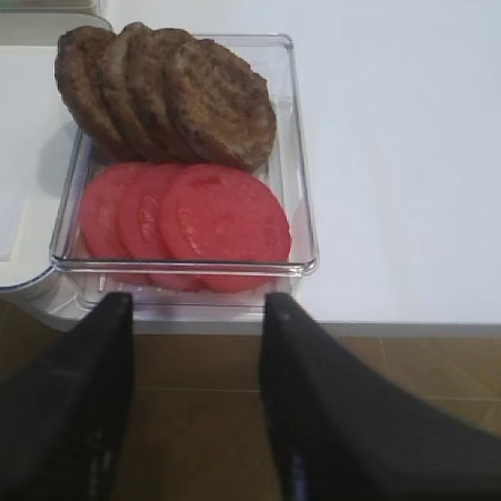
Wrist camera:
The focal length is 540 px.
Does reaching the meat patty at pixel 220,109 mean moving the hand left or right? right
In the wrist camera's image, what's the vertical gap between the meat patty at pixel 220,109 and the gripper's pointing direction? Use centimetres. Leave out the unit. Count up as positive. 0.8
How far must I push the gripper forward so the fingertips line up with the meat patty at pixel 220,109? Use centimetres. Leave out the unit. 23.9
